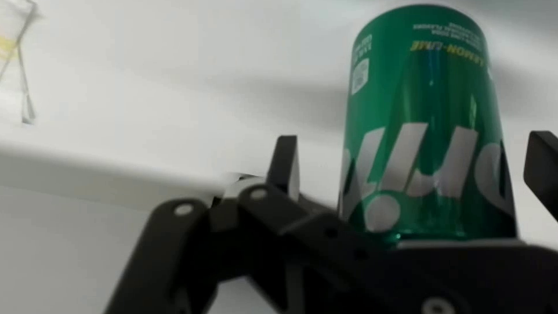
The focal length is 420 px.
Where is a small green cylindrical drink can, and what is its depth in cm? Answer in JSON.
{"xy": [424, 171], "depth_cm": 12.8}
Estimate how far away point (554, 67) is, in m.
0.188
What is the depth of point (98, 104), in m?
0.250
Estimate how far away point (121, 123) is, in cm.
26.5
